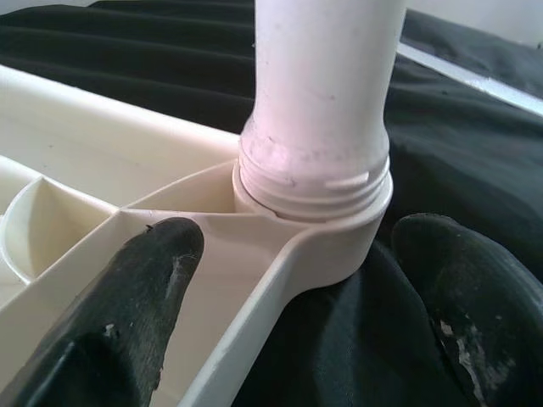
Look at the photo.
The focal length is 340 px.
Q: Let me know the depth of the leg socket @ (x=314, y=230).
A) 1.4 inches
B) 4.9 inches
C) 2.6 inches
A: B) 4.9 inches
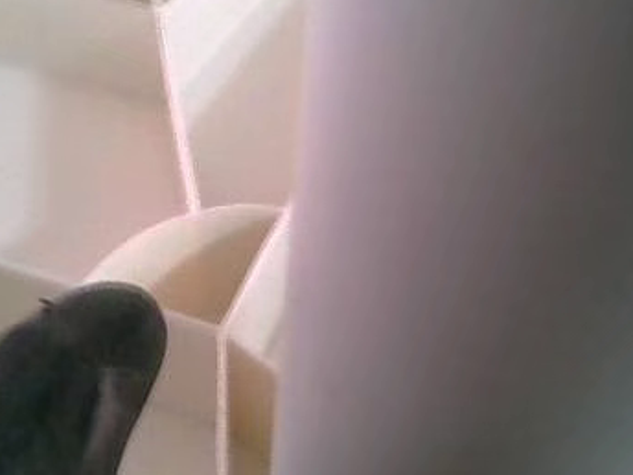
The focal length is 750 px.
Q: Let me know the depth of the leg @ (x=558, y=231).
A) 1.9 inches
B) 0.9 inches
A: A) 1.9 inches
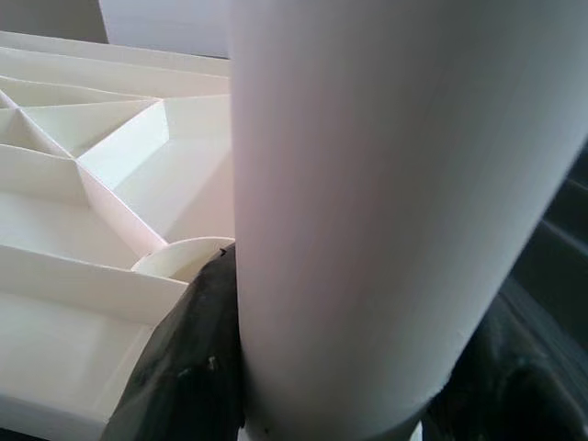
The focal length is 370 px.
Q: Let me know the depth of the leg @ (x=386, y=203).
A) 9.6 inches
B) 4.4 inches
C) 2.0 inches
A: C) 2.0 inches
